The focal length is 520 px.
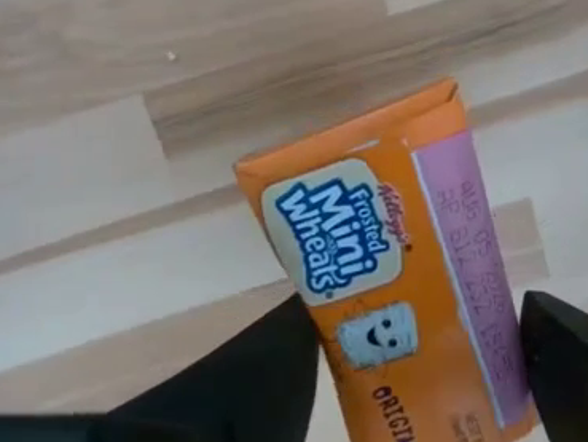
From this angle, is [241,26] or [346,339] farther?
[241,26]

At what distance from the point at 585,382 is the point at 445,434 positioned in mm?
31

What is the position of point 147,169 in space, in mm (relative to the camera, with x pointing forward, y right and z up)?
(214, -57, 20)

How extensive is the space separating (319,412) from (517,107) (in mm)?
157

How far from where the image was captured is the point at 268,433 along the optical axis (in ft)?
0.23

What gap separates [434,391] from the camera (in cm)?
9.2

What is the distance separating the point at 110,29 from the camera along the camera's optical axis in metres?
0.20

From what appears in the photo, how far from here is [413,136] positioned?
8.0cm

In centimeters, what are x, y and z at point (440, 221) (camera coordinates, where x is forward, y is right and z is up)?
(8.3, 2.4, 0.0)

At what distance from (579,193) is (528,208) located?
0.02 m

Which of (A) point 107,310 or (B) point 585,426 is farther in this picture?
(A) point 107,310

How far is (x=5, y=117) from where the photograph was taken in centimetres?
21.3

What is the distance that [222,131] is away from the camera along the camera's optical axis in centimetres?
21.0

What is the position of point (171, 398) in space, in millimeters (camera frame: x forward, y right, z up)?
(64, -14, -21)

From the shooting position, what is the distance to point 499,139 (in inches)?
8.08

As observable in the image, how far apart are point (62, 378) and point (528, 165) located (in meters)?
0.22

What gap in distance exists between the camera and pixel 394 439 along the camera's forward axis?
0.10 metres

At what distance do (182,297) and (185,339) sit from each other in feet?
0.06

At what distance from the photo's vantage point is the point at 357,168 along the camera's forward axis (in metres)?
0.08

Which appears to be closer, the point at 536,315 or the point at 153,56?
the point at 536,315

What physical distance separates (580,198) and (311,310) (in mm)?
170
